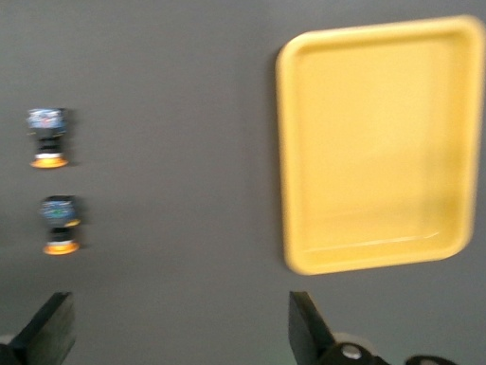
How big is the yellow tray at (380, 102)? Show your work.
Physical size ≈ 33.5 cm
Edge pixels: (380, 25), (391, 263)
Apparent size = √((391 - 380)² + (263 - 25)²) = 238 px
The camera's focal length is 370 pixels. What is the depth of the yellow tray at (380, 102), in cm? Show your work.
Distance = focal length × physical size / apparent size = 370 × 33.5 / 238 = 52.1 cm
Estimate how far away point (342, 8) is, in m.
0.470
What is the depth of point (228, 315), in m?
0.578
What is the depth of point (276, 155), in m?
0.515
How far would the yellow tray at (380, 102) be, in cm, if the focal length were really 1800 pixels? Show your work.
Distance = focal length × physical size / apparent size = 1800 × 33.5 / 238 = 253.4 cm
